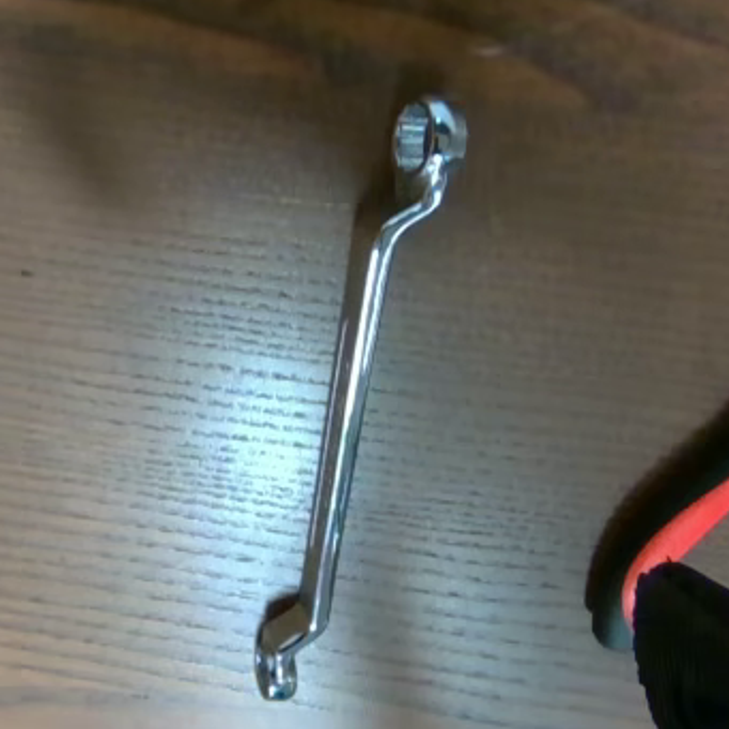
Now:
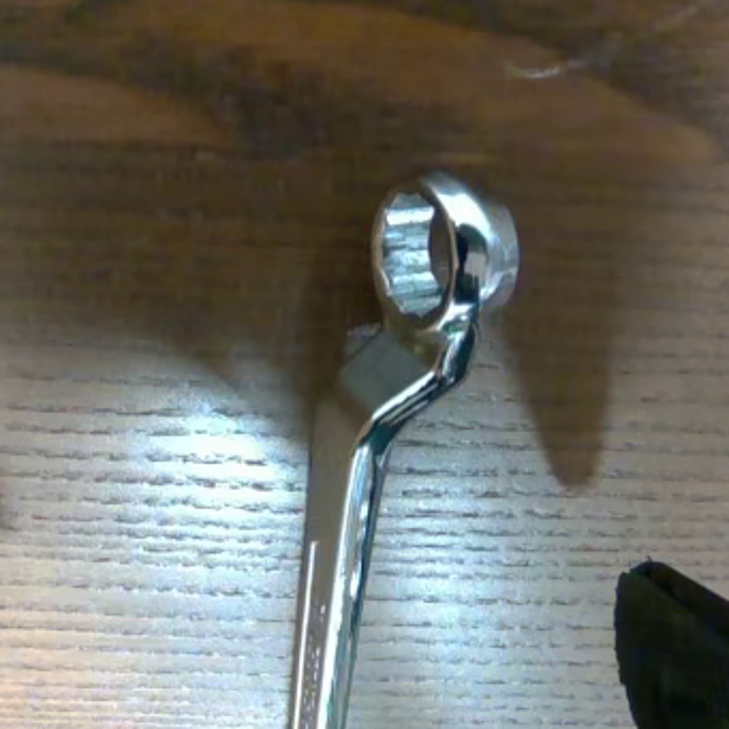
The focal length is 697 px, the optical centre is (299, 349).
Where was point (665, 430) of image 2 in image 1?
[566, 281]
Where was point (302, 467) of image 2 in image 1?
[340, 287]
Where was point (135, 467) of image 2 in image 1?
[241, 278]
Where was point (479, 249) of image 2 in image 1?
[445, 133]
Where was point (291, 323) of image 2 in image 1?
[342, 190]
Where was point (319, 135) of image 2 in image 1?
[366, 79]
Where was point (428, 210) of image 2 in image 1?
[423, 121]
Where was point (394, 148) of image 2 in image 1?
[407, 89]
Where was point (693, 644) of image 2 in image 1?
on the gripper
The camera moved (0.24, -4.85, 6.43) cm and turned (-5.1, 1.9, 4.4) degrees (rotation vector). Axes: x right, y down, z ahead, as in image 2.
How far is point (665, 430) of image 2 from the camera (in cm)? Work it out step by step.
In image 1: (566, 281)
Lens distortion: small
Corrected for the turn = (566, 281) rotated by (5.1, -1.9, -4.4) degrees = (535, 199)
Parallax in y = 199 − 430 = -231 px
Pixels from centre = 199 − 349 = -150 px
Depth = (focal length × move down − pixels from centre × move ahead) / parallax = (697 × (-4.85) − (-150) × 6.43) / (-231) = (-3380.45 − (-964.5)) / (-231) = -2415.95 / (-231) = 10.5 cm
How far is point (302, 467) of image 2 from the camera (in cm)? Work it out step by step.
In image 1: (340, 287)
Lens distortion: small
Corrected for the turn = (340, 287) rotated by (5.1, -1.9, -4.4) degrees = (310, 222)
Parallax in y = 222 − 467 = -245 px
Pixels from centre = 222 − 349 = -127 px
Depth = (focal length × move down − pixels from centre × move ahead) / parallax = (697 × (-4.85) − (-127) × 6.43) / (-245) = (-3380.45 − (-816.61)) / (-245) = -2563.84 / (-245) = 10.5 cm
